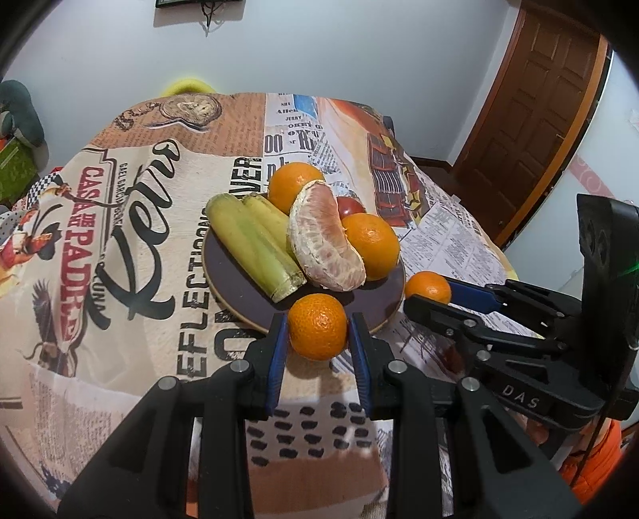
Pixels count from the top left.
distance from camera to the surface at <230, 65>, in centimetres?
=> 83.3
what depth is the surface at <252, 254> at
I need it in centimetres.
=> 18.2
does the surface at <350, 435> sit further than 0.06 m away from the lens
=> yes
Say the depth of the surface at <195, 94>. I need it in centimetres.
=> 39.2
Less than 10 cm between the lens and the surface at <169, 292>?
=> no
